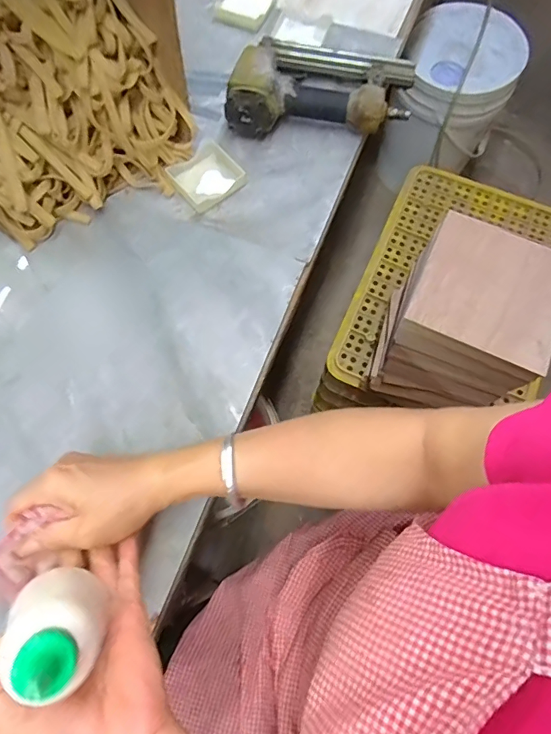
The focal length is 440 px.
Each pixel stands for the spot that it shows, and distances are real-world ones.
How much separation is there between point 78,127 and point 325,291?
814mm

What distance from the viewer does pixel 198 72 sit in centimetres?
62.1

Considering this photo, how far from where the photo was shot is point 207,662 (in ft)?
1.551

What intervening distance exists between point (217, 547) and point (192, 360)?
71.8 centimetres

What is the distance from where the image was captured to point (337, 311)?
123.0 cm

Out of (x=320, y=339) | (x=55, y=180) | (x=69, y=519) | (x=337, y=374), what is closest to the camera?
(x=69, y=519)

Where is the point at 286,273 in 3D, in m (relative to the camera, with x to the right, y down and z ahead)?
(0.013, -0.109, 0.514)

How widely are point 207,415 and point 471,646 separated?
1.041 feet

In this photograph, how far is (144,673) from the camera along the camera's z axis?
27.9 centimetres

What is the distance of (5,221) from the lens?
19.73 inches

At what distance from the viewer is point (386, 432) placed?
327 mm

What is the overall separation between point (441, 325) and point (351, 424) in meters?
0.274

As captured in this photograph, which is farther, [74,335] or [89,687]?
[74,335]

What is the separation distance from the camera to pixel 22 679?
8.43 inches

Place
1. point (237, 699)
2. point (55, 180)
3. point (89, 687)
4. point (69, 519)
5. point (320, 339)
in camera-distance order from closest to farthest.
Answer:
point (89, 687), point (69, 519), point (237, 699), point (55, 180), point (320, 339)

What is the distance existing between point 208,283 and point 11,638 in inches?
14.25

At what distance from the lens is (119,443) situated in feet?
1.491

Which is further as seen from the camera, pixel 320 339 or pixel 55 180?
pixel 320 339

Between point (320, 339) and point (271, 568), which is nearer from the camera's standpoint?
point (271, 568)

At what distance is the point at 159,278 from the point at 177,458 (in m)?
0.238

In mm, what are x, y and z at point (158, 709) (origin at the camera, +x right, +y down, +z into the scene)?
(-71, 209, 271)

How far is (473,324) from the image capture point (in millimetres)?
553

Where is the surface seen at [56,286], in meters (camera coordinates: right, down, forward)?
(-0.252, -0.092, 0.510)
